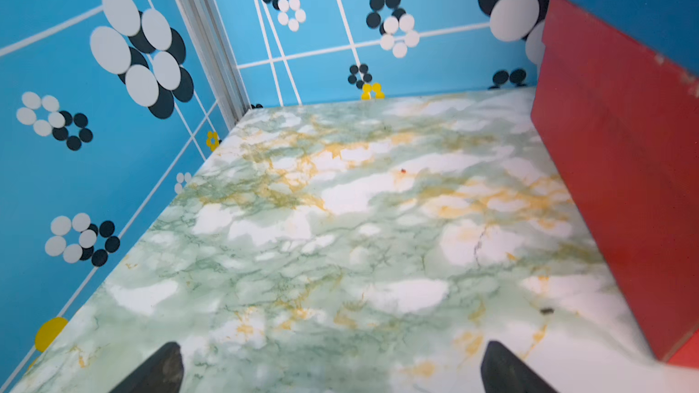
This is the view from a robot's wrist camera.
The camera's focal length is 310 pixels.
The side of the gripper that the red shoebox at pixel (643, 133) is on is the right.
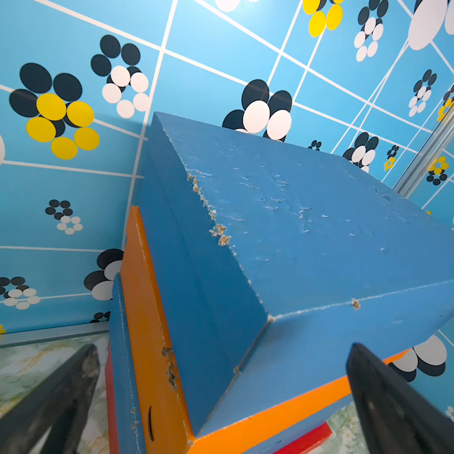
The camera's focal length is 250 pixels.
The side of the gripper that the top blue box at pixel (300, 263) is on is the right.
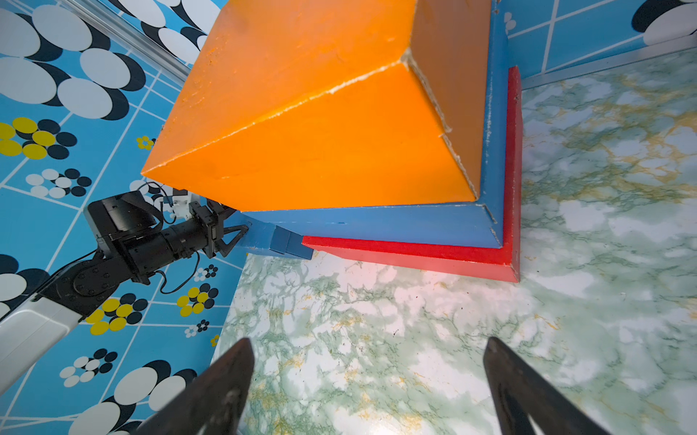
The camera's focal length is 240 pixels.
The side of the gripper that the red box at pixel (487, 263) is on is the right.
